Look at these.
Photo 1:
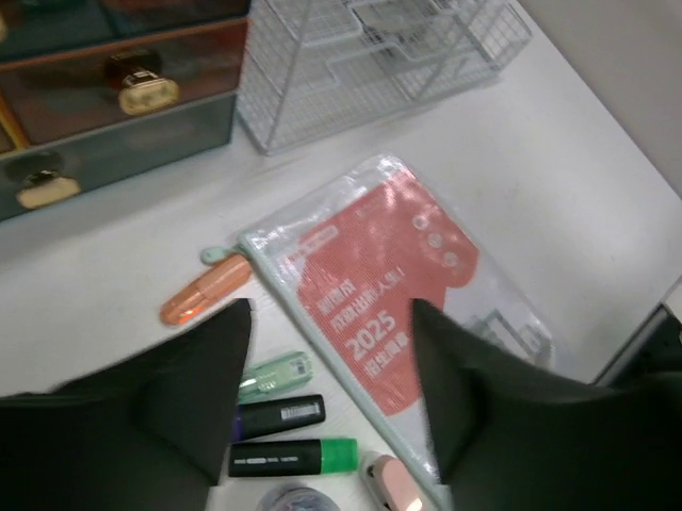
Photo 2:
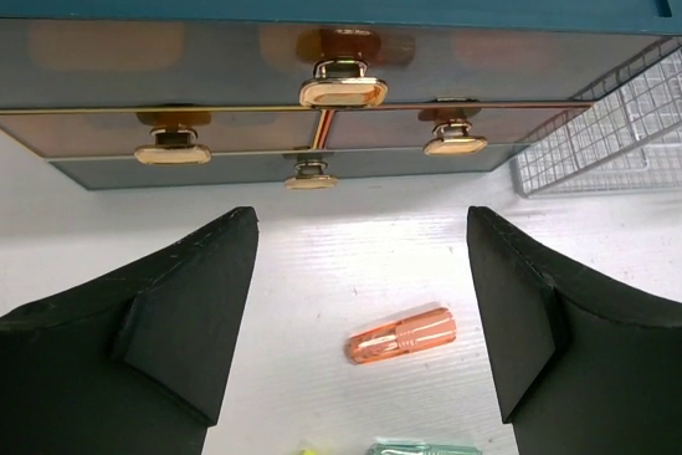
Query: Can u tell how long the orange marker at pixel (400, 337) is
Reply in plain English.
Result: The real-world length of the orange marker at pixel (400, 337) comes to approximately 88 mm.
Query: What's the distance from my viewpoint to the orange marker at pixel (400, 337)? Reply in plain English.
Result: In camera coordinates, the orange marker at pixel (400, 337) has a depth of 367 mm.
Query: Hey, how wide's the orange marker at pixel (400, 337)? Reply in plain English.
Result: In reality, the orange marker at pixel (400, 337) is 26 mm wide.
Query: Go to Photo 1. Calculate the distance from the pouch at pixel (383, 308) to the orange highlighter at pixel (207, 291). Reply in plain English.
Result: Between the pouch at pixel (383, 308) and the orange highlighter at pixel (207, 291), the distance is 169 mm.
